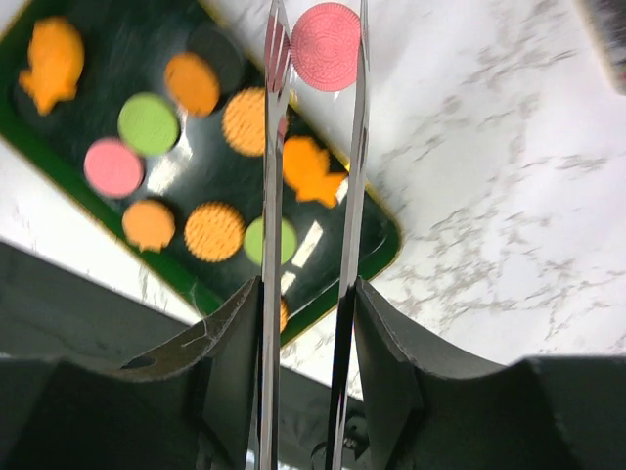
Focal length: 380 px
Question: Is it the orange fish-shaped cookie @ (x=51, y=61) or the round pink cookie @ (x=326, y=46) that's farther from the camera?
Answer: the orange fish-shaped cookie

Question: Set the gripper width for the green cookie @ (x=149, y=123): how wide is it?
Answer: 4.6 centimetres

Question: I'm about to grab the ridged orange cookie @ (x=214, y=231). How wide is it?
Answer: 4.9 centimetres

